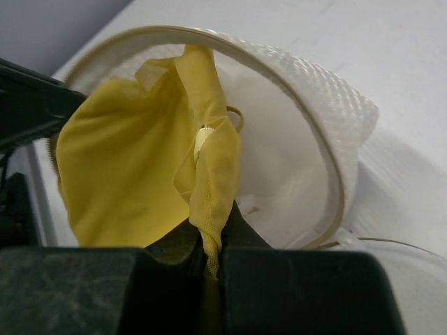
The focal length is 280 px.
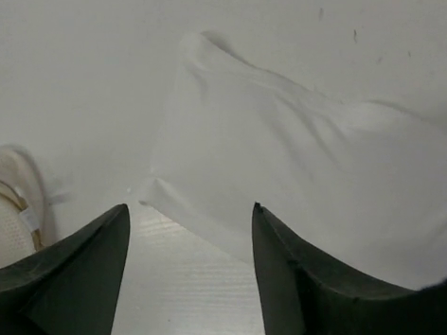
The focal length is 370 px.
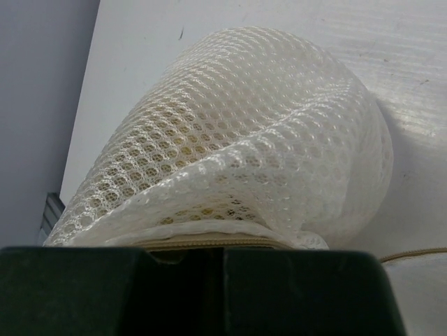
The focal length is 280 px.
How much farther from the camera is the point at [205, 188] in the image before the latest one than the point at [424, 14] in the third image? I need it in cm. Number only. 17.1
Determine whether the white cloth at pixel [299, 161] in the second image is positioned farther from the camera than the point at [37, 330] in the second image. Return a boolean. true
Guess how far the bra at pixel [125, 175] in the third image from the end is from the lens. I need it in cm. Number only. 15.5
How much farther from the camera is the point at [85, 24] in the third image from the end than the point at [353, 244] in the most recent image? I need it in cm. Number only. 32.1
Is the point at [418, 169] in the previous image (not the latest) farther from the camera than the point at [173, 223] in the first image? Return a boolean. true
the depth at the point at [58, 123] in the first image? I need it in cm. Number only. 13.6
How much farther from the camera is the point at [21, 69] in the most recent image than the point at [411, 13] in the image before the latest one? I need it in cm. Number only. 12.6
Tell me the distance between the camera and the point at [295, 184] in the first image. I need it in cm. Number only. 22.3
